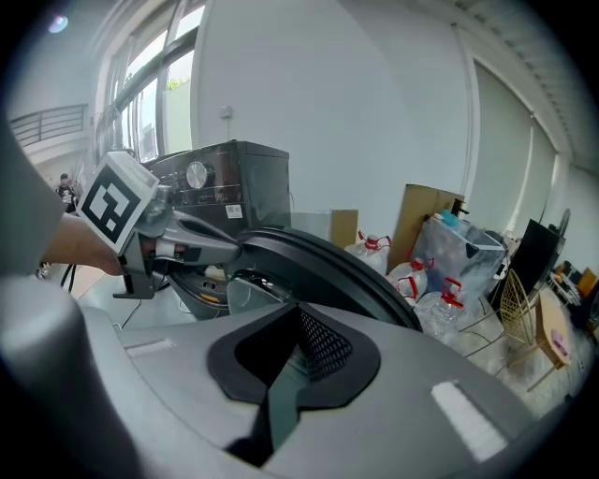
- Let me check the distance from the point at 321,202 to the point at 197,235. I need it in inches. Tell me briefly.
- Somewhere around 36.4 in.
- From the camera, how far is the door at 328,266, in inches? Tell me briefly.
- The depth is 5.2 in.
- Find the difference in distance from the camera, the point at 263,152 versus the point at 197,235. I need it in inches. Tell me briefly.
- Roughly 8.9 in.
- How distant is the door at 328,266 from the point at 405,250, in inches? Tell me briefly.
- 48.5 in or so.
